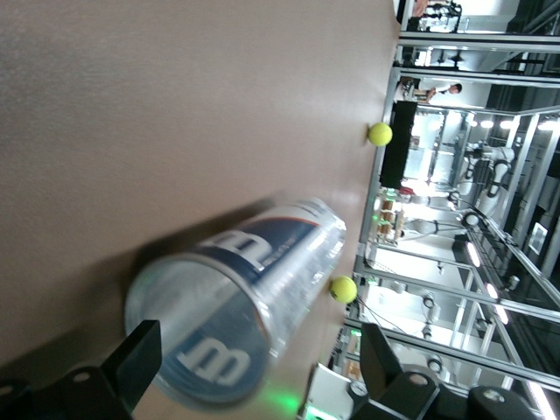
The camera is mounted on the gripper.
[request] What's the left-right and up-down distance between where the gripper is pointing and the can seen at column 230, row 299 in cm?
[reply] Left: 1.5 centimetres / up: 1.9 centimetres
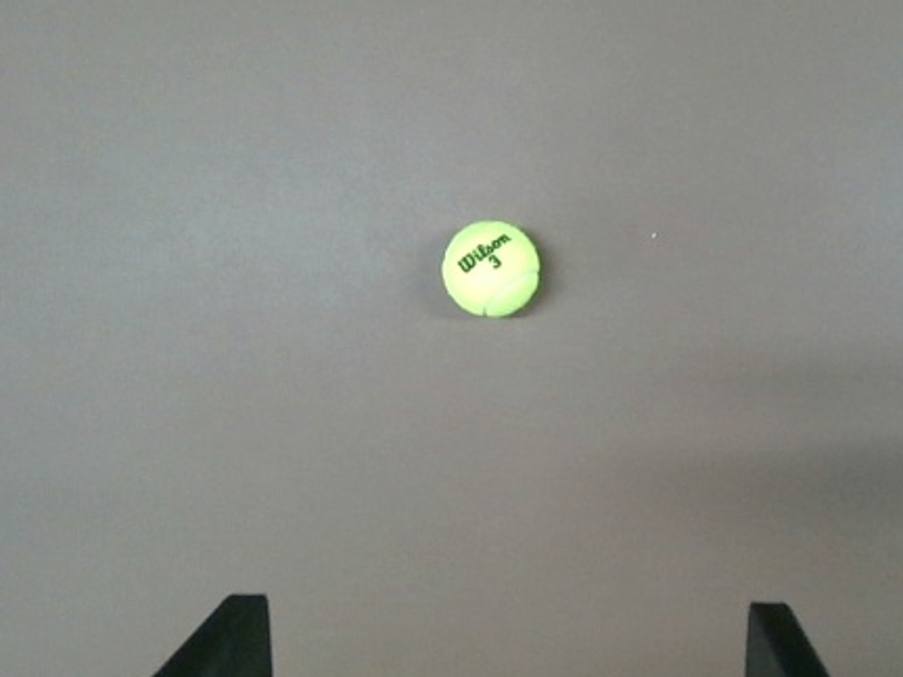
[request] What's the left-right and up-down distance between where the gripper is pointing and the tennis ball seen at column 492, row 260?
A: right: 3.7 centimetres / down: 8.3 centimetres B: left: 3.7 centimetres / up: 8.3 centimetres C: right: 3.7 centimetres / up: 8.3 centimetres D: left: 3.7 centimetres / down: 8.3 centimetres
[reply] B: left: 3.7 centimetres / up: 8.3 centimetres
